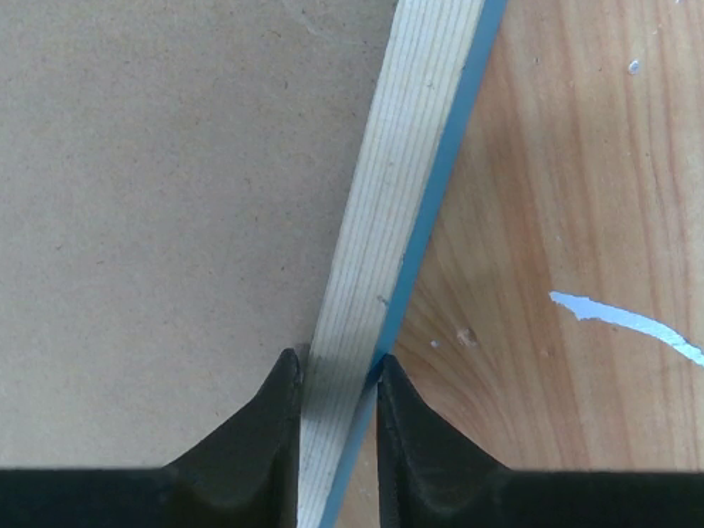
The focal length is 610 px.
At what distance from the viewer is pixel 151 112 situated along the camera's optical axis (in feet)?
0.489

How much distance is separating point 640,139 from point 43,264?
0.160 m

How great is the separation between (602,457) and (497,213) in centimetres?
6.2

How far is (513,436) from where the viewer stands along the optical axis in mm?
146

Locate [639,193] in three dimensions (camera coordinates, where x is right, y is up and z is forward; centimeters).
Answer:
(5.5, 1.4, 11.9)

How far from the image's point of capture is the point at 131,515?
3.3 cm

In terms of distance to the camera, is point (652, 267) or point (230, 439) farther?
point (652, 267)

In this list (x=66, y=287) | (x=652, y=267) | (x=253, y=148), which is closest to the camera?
(x=652, y=267)

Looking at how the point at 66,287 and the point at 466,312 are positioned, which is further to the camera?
the point at 66,287

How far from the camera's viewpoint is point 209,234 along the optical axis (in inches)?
6.06

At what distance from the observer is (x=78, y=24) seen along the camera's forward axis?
14.9 cm

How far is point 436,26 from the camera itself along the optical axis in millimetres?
112

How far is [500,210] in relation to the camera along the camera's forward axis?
0.425 ft

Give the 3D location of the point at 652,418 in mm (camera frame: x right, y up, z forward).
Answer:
(65, -33, 132)

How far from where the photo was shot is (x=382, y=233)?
127 millimetres

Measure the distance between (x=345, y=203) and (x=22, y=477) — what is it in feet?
0.356

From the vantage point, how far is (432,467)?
79mm

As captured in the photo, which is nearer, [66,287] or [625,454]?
[625,454]

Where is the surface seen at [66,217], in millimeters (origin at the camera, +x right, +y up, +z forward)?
(-80, 13, 170)

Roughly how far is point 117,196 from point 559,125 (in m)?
0.110

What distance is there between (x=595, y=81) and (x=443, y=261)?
48mm

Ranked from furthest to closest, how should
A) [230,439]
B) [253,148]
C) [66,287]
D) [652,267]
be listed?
[66,287] > [253,148] > [652,267] > [230,439]

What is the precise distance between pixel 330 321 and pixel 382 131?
1.70 inches
